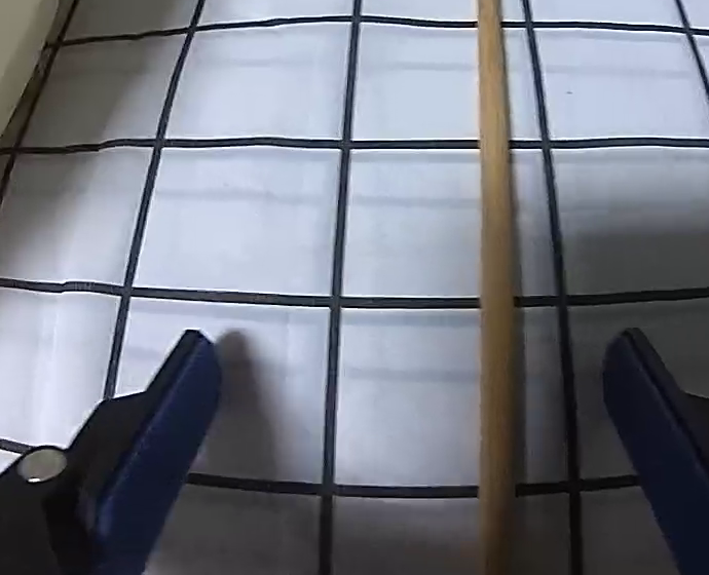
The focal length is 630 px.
The distance between the lens and pixel x=57, y=171 is fifteen centimetres.
From the lens, pixel x=379, y=197 is about fourteen centimetres away.
The camera is separated from pixel x=302, y=548 by twelve centimetres.
The segment joining pixel x=302, y=548 and pixel x=57, y=171 has a length of eleven centimetres.
The camera depth at pixel x=434, y=450 is twelve centimetres.
